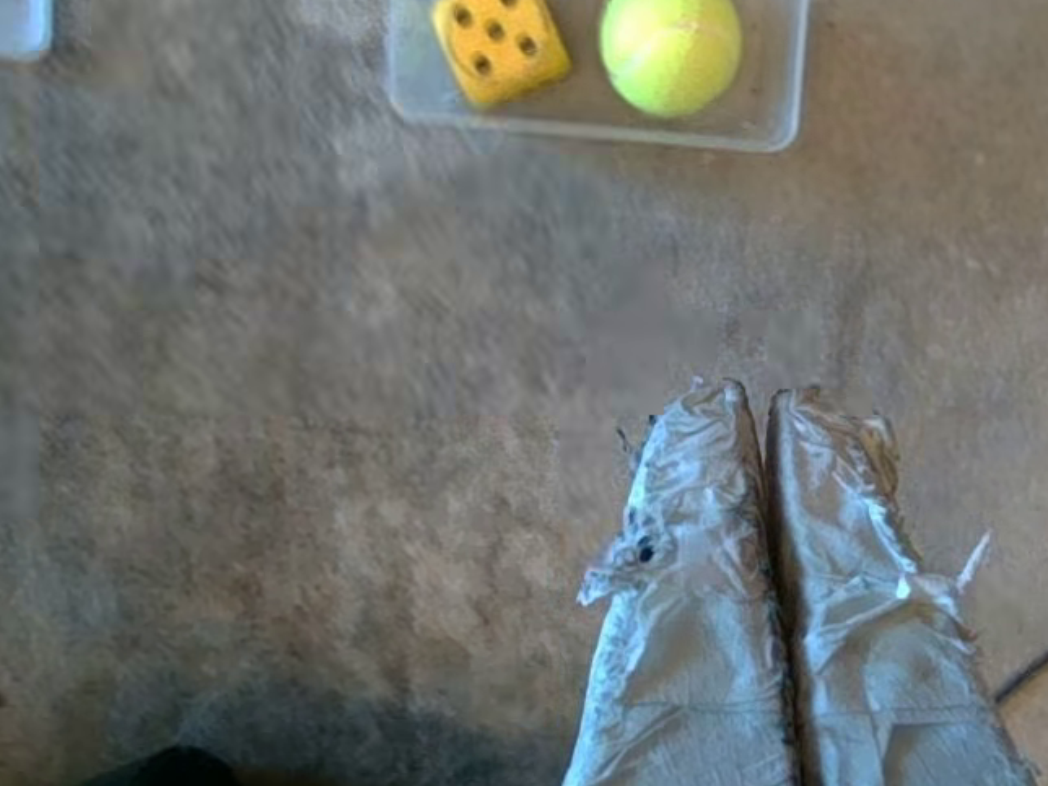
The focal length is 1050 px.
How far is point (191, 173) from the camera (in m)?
0.542
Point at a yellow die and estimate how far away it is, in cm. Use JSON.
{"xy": [502, 43], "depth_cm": 48.0}
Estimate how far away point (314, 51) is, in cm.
52.9
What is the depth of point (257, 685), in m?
0.615
